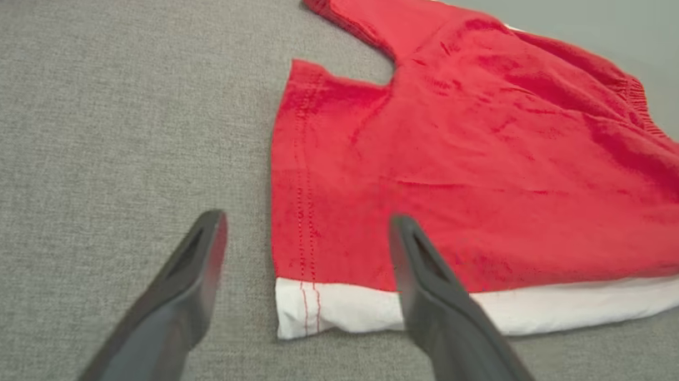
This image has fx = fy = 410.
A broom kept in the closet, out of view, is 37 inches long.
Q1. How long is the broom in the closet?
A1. 37 inches

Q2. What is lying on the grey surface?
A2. A red and white garment

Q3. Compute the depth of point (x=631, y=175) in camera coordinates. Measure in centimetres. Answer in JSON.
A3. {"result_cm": 26.2}

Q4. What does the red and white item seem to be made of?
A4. Fabric

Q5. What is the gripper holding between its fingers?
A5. Nothing, it is open

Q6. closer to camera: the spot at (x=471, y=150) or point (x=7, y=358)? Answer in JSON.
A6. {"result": "point (x=7, y=358)"}

